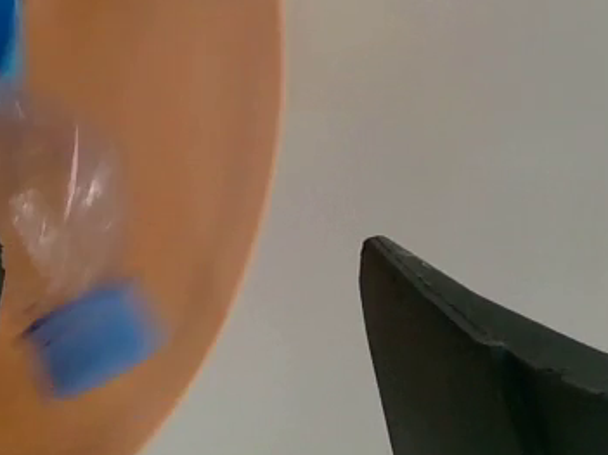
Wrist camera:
Need the left-right offset of the blue cap at (103, 334) wrt the fingertips. Round it. Answer: left 1 inch
